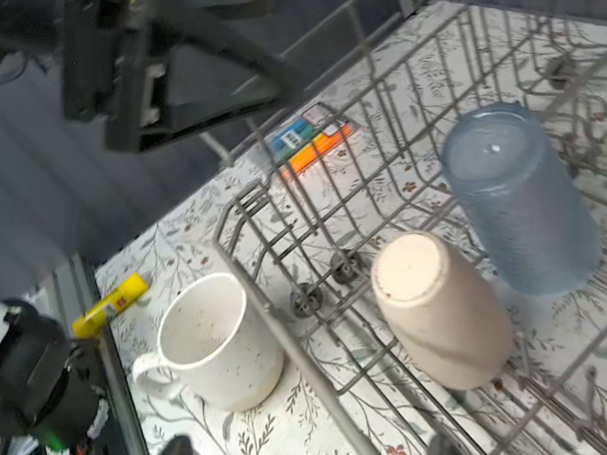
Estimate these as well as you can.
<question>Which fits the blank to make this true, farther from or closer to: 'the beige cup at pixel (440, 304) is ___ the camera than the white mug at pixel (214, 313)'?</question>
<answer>Closer to</answer>
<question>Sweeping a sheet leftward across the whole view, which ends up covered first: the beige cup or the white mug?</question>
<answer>The beige cup</answer>
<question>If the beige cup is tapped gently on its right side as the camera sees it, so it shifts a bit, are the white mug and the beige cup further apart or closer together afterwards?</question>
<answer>Closer together</answer>
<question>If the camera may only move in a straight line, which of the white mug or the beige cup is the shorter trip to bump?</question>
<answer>The beige cup</answer>
